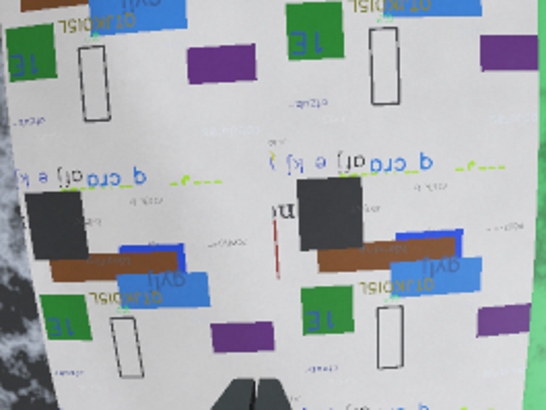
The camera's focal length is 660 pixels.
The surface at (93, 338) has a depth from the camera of 0.274 m.
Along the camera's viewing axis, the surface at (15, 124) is 0.251 m out.
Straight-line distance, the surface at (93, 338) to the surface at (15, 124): 0.096 m.
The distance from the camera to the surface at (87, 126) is 0.250 m.
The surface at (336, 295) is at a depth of 0.264 m.
